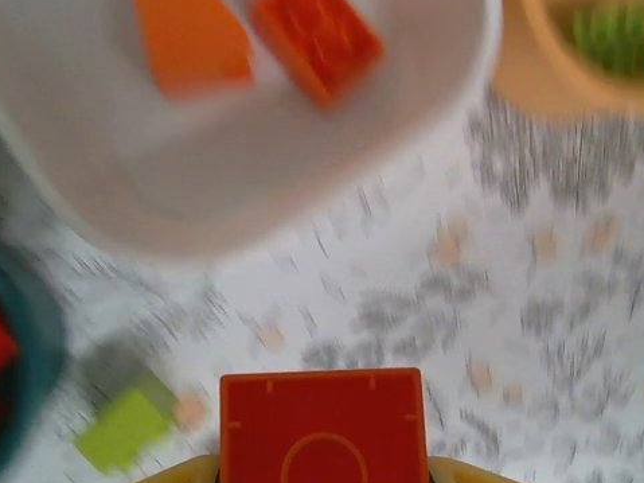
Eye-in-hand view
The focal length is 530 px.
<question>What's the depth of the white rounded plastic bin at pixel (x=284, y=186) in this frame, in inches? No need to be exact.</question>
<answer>9 in</answer>
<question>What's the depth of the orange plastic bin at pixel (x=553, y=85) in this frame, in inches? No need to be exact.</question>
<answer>7 in</answer>
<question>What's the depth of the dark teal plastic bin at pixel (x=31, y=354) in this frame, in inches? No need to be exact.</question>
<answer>6 in</answer>
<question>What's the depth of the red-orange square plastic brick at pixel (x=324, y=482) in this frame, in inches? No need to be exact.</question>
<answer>3 in</answer>
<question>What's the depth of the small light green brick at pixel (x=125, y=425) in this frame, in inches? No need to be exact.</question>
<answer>8 in</answer>
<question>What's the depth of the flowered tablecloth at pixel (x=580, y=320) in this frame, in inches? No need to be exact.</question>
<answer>10 in</answer>
